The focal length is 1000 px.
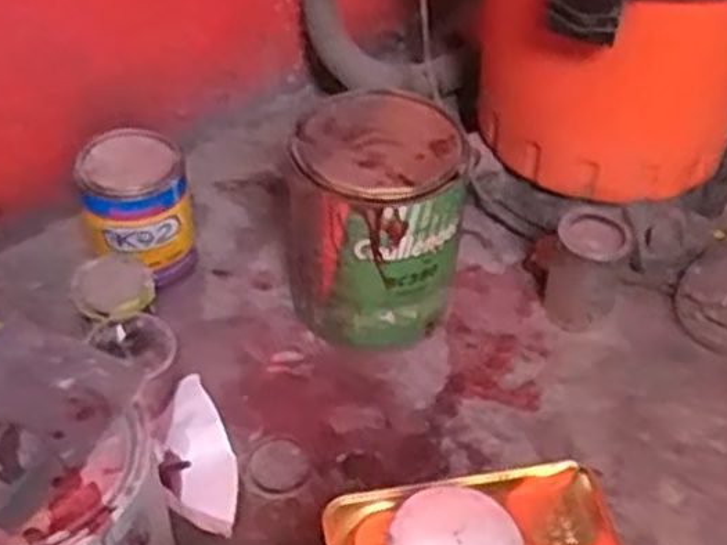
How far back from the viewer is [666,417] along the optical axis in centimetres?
95.2

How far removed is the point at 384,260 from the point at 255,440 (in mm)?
202

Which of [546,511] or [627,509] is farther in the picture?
[627,509]

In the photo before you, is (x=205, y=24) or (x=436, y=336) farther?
(x=205, y=24)

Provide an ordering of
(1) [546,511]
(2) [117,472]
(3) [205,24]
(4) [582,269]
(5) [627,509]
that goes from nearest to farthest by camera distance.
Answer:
(1) [546,511] < (2) [117,472] < (5) [627,509] < (4) [582,269] < (3) [205,24]

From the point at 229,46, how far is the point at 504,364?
1.599 ft

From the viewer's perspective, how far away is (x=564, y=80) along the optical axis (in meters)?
1.032

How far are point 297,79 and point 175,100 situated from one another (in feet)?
0.584

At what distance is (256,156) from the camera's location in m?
1.232

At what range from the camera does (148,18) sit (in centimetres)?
106.6

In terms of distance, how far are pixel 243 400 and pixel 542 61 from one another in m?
0.456

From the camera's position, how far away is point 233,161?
47.55 inches

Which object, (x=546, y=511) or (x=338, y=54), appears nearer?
(x=546, y=511)

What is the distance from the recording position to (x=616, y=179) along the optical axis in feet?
3.535

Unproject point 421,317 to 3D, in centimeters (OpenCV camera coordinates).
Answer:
(5.6, 4.4, 96.7)

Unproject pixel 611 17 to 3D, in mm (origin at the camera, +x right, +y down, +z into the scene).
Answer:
(218, -224, 886)

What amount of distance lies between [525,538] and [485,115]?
0.642 m

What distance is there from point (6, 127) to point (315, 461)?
1.482 ft

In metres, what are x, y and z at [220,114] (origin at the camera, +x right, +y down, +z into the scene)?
(-0.170, -0.189, 1.211)

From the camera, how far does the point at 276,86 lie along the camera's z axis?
4.102 ft

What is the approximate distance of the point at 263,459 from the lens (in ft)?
2.939

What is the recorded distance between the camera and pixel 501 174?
1.150 metres

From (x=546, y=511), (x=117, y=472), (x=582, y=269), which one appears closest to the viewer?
(x=546, y=511)
